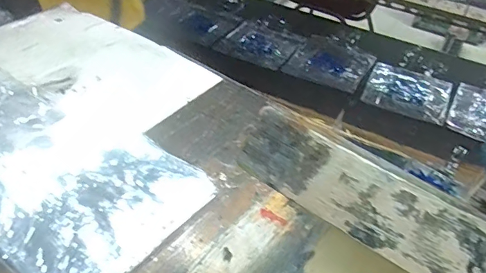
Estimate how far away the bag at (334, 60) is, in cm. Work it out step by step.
Opposite edges: (280, 69), (376, 58)
True size ≈ 33.8 cm
Size in pixels = √((376 − 280)² + (69 − 58)²) = 97 px
Focal length ≈ 430 px
Depth = focal length × true size ÷ size in pixels = 430 × 33.8 ÷ 97 = 149.8 cm
